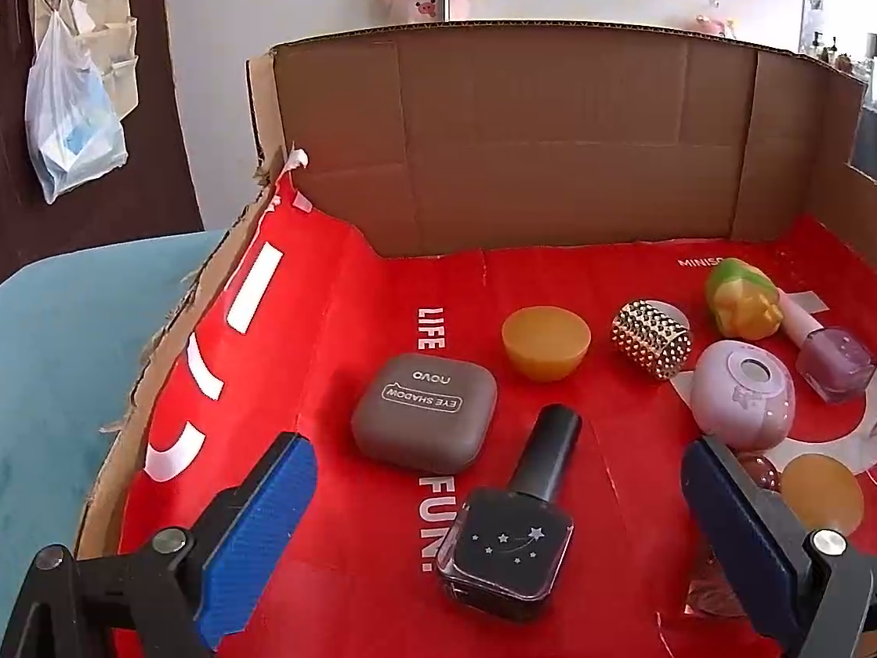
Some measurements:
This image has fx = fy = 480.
Edge to edge, how wide is the brown eye shadow case near 423,415 (inches)? Answer in JSON.
Answer: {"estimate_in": 1.9}
Between the brown eye shadow case near 423,415 and the cardboard tray, which is further from where the shot was taken? Answer in JSON.
Answer: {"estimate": "cardboard tray"}
which one is more distant the black nail polish bottle or the studded gold cylinder
Answer in JSON.
Answer: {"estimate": "studded gold cylinder"}
